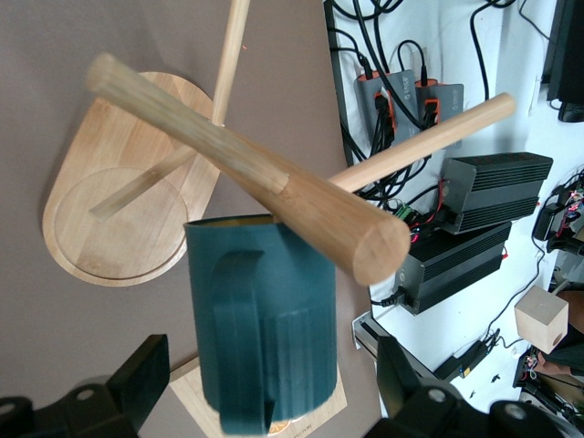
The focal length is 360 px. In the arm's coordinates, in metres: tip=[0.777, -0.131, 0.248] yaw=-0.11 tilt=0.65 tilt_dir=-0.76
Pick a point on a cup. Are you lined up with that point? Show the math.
Cup: pixel (265, 318)
Spot straight below the gripper: (272, 356)
Offset right in the image ~ -0.003 m
Offset up in the image ~ 0.023 m
Image right, in the arm's axes = (cos(yaw), sin(yaw)) = (cos(-0.11), sin(-0.11)) = (0.994, -0.110)
Image up, in the arm's axes = (-sin(yaw), cos(yaw)) = (0.110, 0.994)
Move = offset right * image right + offset up * image up = -0.003 * (0.994, -0.110) + 0.023 * (0.110, 0.994) = (0.000, 0.023) m
Goal = tip + move = (0.777, -0.131) + (0.000, 0.023) = (0.777, -0.108) m
Length of the move = sqrt(0.000**2 + 0.023**2) = 0.023 m
Lined up (within 0.02 m)? 0.023 >= 0.02, so no
